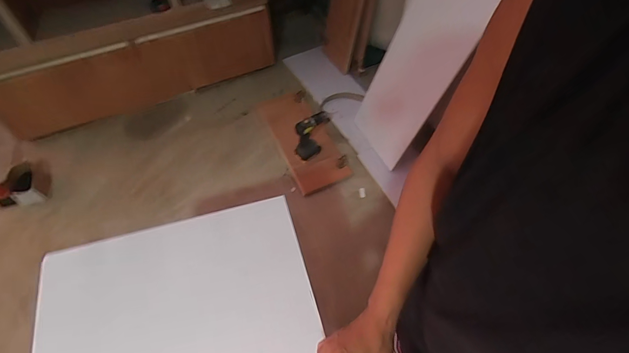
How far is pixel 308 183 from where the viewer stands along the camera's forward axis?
1627 millimetres

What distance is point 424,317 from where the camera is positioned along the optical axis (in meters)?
0.46

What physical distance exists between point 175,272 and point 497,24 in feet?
2.25

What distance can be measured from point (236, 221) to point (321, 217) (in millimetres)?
804

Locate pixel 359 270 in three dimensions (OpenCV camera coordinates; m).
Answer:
(0.182, 0.382, 1.445)

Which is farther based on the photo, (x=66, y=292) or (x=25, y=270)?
(x=25, y=270)

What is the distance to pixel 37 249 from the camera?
1405 millimetres

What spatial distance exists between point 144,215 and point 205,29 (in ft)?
3.25

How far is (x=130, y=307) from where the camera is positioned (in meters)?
0.69

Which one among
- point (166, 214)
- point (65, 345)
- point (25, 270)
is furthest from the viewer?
point (166, 214)

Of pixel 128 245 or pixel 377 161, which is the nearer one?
pixel 128 245

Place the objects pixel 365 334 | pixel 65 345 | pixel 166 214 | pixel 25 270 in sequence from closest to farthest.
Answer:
pixel 365 334 → pixel 65 345 → pixel 25 270 → pixel 166 214

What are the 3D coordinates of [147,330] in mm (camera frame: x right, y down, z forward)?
(-324, 300, 690)

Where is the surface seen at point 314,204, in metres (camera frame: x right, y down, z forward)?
(-0.001, 0.122, 1.555)

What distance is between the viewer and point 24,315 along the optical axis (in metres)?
1.29

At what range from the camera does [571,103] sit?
0.21 m

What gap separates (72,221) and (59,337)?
3.432ft

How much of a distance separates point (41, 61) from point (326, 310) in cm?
186.3

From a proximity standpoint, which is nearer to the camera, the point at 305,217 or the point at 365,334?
the point at 365,334

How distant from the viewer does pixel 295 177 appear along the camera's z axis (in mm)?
1637

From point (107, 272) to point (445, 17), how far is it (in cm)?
135.6

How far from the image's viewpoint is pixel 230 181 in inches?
72.25

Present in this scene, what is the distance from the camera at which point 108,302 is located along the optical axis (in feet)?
2.21
